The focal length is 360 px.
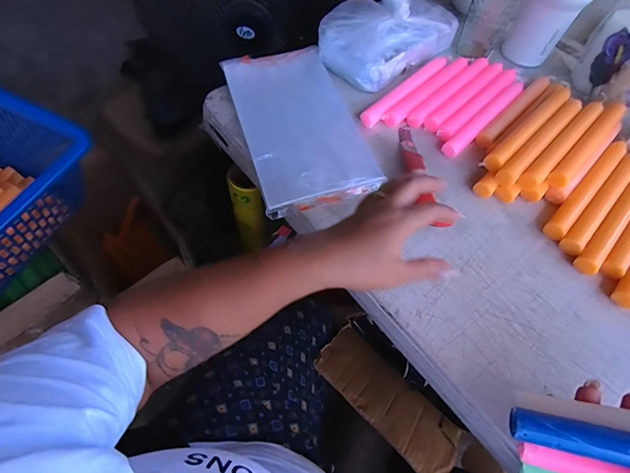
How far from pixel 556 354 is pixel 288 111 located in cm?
43.6

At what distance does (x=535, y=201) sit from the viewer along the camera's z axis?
18.04 inches

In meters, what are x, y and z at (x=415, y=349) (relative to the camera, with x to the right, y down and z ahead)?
(0.103, 0.117, 0.372)

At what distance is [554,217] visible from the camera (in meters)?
0.43

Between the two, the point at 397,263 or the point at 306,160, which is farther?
the point at 306,160

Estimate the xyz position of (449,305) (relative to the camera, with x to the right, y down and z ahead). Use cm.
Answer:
(14.3, 7.4, 38.3)

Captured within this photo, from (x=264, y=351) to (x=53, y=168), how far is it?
0.43 metres

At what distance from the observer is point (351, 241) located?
0.970ft

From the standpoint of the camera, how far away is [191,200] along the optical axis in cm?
133.4

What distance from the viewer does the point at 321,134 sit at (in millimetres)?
498

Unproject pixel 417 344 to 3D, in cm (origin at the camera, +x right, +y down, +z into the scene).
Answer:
(10.4, 11.0, 36.6)

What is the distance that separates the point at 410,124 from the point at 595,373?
14.43 inches

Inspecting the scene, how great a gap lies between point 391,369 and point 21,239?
66.0 centimetres

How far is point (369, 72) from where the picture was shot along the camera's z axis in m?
0.52

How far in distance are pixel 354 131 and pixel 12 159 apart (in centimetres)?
66.9

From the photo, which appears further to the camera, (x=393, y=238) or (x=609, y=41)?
(x=609, y=41)

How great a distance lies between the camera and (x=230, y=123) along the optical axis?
503mm

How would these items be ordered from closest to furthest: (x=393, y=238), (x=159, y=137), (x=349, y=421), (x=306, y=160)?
(x=393, y=238)
(x=306, y=160)
(x=349, y=421)
(x=159, y=137)

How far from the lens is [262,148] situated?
46.5cm

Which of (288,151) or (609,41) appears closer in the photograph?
(288,151)

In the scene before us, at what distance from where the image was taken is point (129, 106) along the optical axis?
1.19 metres

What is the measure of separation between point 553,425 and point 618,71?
54.2 centimetres

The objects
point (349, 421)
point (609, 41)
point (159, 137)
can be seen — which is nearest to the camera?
point (609, 41)
